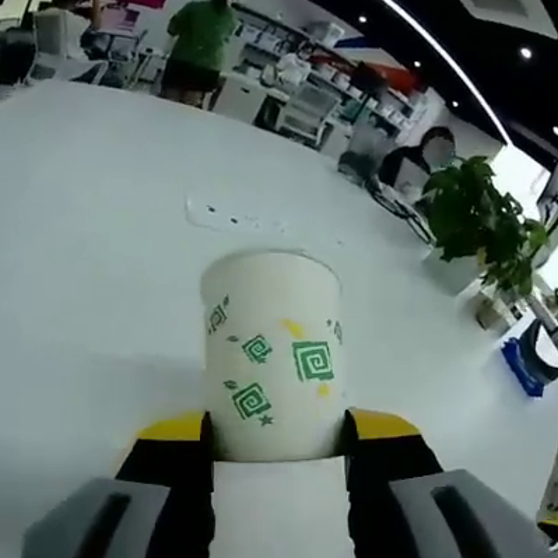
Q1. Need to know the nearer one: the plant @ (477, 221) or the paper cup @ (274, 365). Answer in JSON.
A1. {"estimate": "paper cup"}

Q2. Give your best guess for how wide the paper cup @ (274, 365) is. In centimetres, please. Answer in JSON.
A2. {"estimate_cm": 5.1}

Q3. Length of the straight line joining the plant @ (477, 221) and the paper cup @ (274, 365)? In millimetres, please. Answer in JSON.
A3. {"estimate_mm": 619}

